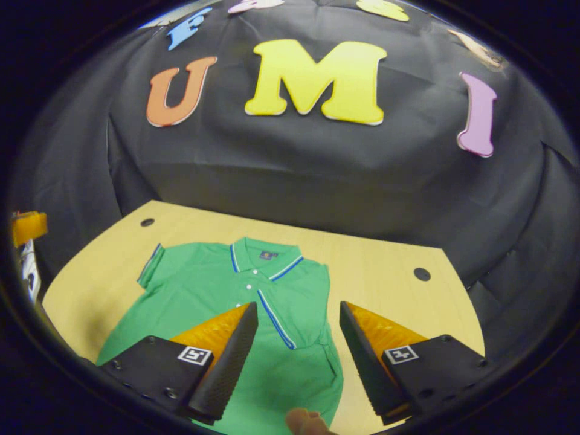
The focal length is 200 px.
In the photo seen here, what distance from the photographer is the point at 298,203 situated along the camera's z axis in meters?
0.544

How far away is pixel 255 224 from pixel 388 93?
570mm

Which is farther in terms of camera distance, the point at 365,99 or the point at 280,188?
the point at 280,188

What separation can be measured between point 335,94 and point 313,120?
98 millimetres

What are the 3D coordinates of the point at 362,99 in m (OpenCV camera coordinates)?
(0.172, -0.328, 0.360)

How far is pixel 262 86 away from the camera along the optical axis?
1.292 feet

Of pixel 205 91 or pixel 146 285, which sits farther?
pixel 205 91

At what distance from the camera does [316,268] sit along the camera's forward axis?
43.2 cm

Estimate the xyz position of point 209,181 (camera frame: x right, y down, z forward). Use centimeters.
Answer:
(-25.0, -12.8, 55.6)

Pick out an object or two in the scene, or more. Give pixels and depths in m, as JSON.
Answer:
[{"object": "wooden table", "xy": [386, 284], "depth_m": 0.385}]

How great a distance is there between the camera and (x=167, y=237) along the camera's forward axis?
0.470 metres

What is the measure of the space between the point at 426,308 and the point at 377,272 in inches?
6.49

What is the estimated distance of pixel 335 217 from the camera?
54.6 cm

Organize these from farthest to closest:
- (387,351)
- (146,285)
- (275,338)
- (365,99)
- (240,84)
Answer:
(240,84) > (365,99) > (146,285) > (275,338) > (387,351)

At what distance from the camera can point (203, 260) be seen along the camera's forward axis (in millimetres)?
407

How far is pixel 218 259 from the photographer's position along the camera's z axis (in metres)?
0.420

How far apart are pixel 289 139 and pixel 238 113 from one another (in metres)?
0.169

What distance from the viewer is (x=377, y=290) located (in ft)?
1.213
